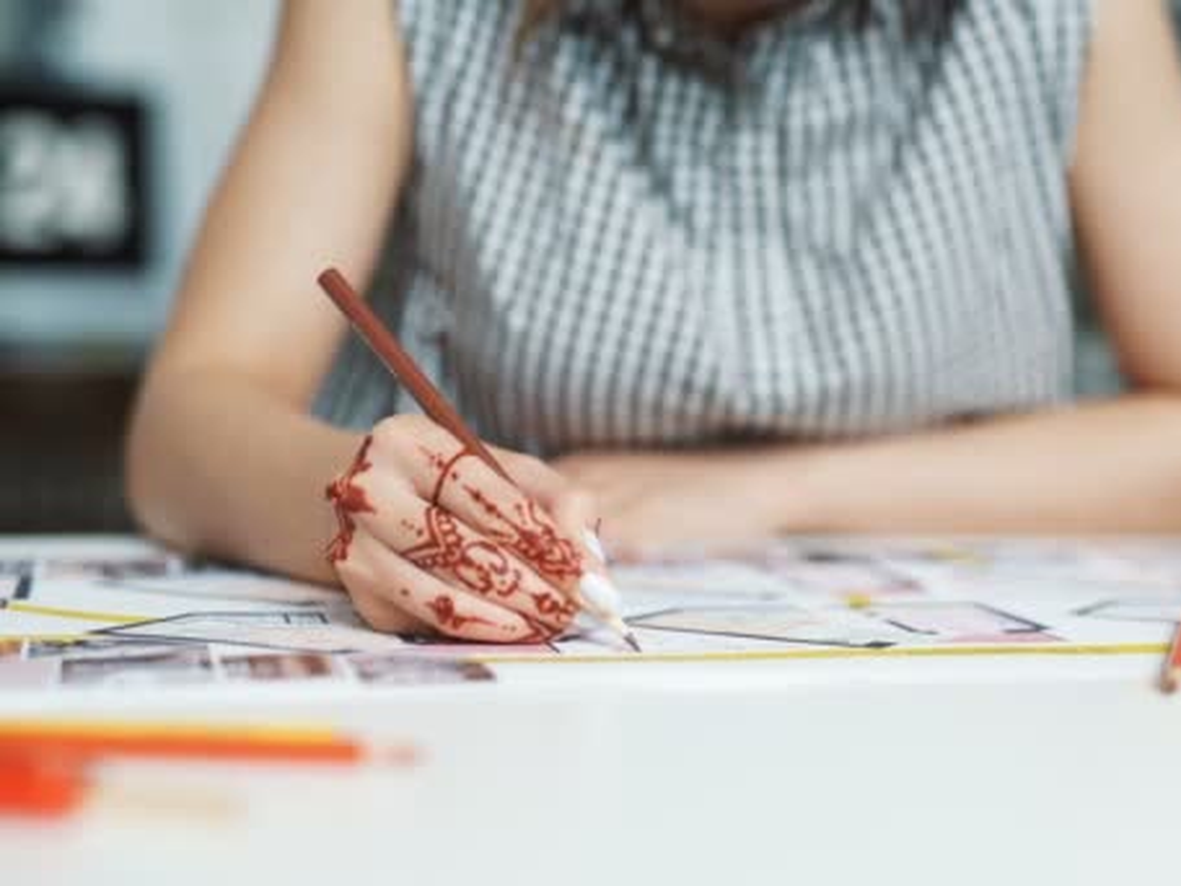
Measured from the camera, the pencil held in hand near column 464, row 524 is 98.5cm away.
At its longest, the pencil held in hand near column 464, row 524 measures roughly 17.2cm.
